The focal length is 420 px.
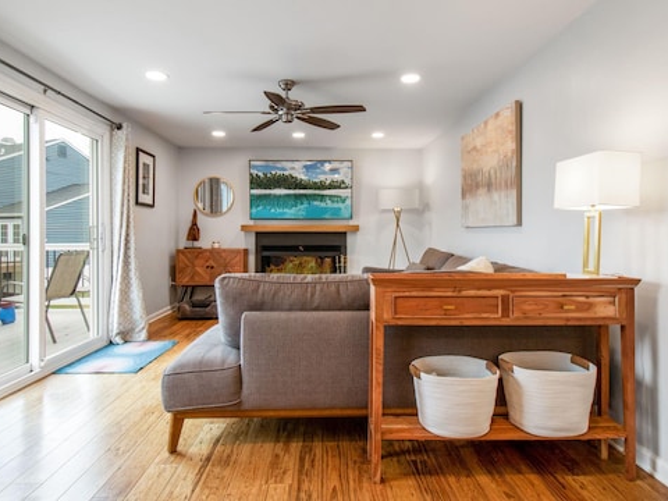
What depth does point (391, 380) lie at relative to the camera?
198 centimetres

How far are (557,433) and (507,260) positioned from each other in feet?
5.70

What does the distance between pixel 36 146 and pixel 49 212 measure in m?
0.51

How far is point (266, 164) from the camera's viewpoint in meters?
6.03

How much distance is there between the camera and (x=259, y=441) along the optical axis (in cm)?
212

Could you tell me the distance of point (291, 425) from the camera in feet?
7.55

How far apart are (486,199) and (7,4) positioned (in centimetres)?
343

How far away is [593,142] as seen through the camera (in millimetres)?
2231

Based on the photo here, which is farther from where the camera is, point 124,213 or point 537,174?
point 124,213

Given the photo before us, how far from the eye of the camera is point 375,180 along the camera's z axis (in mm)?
6156

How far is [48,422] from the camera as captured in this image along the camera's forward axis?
2.35 meters

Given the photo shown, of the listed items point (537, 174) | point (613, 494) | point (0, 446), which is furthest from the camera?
point (537, 174)

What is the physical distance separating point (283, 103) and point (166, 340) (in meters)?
2.55

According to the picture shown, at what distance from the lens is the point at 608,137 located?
211 centimetres

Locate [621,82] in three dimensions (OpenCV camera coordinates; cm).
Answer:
(139, -81, 202)

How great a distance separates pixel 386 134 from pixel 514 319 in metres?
3.89

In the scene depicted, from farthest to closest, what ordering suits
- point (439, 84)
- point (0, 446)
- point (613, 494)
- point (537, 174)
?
point (439, 84), point (537, 174), point (0, 446), point (613, 494)

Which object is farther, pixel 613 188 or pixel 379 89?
pixel 379 89

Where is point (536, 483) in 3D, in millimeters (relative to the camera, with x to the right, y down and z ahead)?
(846, 974, 1752)

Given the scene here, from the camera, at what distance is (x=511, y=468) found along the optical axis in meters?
1.88

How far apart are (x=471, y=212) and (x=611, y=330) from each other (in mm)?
1999

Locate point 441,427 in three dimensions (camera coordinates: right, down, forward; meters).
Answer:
(0.45, 0.74, 1.75)

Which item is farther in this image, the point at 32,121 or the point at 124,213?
the point at 124,213
